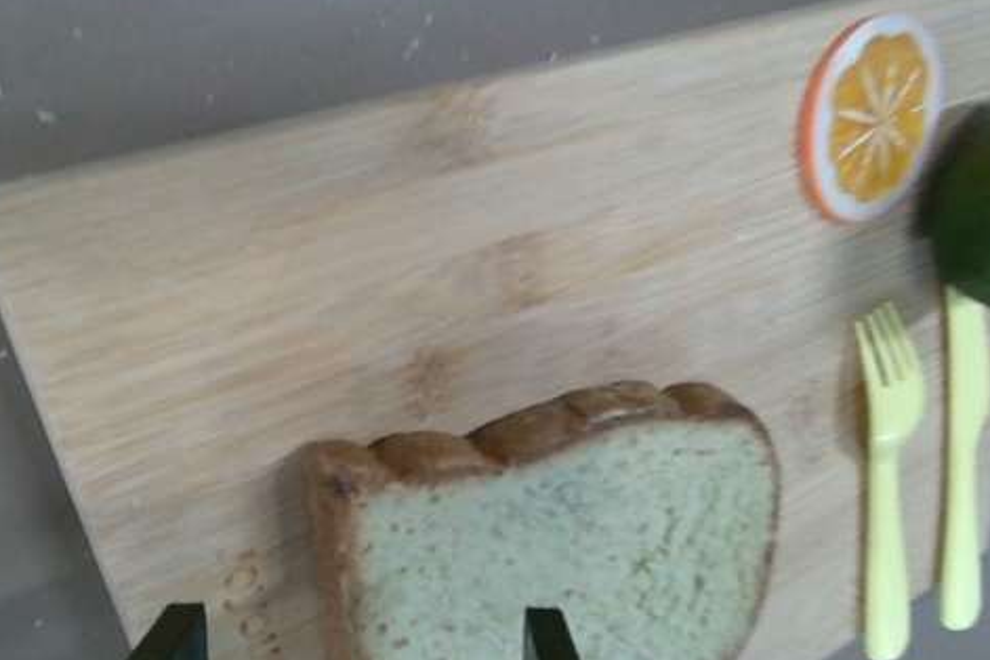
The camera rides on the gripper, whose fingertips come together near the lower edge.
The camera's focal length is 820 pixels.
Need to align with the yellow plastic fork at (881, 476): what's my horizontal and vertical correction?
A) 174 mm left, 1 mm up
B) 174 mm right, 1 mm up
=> B
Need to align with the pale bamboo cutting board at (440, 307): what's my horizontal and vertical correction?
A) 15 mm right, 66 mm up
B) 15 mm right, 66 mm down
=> A
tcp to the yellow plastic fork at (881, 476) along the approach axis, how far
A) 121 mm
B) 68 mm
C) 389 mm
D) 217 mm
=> A
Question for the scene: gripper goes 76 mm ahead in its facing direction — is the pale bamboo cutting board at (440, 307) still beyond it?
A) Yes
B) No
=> B
